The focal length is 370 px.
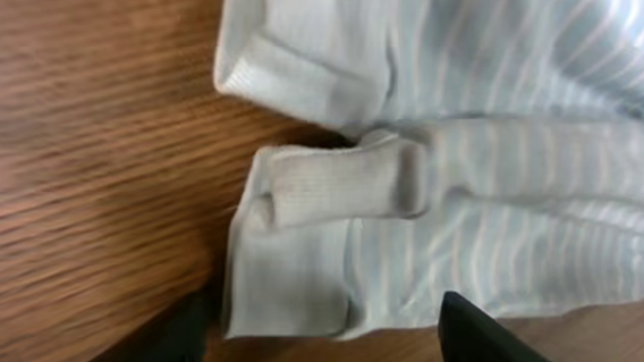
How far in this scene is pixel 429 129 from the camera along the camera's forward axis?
99 mm

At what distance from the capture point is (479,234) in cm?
13.1

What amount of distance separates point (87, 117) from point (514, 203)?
0.13 metres

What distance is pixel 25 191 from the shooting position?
7.9 centimetres

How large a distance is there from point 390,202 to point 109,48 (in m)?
0.07

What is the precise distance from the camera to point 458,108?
0.11 m

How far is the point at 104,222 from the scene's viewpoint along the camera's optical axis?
87mm

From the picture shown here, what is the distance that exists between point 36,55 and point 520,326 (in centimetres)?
19.2

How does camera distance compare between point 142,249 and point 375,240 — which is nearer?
point 142,249

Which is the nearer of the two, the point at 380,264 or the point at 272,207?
the point at 272,207

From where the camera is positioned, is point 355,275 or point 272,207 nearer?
point 272,207

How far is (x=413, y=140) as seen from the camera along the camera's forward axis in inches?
3.77

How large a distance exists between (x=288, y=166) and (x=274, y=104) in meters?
0.01

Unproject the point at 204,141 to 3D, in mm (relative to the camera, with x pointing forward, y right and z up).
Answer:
(90, -28, 10)

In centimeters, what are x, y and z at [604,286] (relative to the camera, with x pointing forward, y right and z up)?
(16.8, 13.2, -4.9)

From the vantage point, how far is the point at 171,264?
95mm

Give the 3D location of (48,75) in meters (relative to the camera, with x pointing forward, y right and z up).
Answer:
(0.075, -0.056, 0.021)

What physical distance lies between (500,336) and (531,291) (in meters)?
0.10

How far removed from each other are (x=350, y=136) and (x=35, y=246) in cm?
7.9

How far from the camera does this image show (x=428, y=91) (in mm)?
102

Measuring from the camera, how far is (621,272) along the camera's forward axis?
0.553 feet
